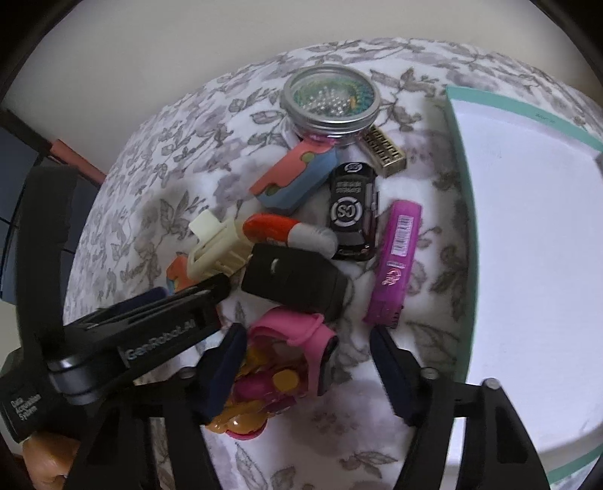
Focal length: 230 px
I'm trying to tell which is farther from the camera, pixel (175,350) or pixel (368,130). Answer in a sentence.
Between pixel (175,350) and pixel (368,130), the object deeper in the scene is pixel (368,130).

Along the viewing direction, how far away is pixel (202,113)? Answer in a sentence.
Pixel (202,113) lies at roughly 30.6 cm from the camera.

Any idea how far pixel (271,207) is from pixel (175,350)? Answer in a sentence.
A straight line from pixel (271,207) to pixel (175,350) would be 11.4 cm long.

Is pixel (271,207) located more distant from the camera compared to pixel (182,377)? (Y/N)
Y

